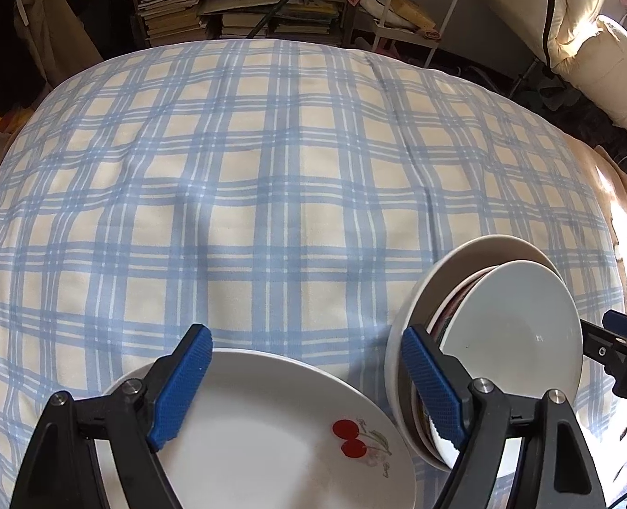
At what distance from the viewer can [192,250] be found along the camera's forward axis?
167 mm

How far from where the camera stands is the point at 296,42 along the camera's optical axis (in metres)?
0.275

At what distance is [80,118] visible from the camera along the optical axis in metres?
0.198

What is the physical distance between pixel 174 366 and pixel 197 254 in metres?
0.099

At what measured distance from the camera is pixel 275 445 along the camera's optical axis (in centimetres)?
13.3

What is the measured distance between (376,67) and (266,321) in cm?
29.2

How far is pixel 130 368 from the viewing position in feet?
0.451

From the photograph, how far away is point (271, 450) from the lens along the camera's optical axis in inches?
5.19

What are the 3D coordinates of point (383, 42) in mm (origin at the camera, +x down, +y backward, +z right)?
(-804, -837, 273)

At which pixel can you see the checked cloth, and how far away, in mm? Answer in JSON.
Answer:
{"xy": [266, 192], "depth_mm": 183}

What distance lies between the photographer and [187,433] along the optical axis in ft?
0.414

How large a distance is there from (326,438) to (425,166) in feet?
0.693

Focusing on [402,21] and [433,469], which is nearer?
[433,469]

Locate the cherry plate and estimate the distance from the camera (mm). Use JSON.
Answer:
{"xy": [266, 454], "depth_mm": 131}

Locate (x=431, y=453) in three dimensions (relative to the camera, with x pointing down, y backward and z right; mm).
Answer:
(95, -103, 57)

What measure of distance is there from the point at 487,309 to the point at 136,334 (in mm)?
201

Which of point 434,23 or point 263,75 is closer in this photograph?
point 263,75

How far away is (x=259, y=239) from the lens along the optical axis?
17.1 cm

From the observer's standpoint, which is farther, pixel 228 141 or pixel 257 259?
pixel 228 141
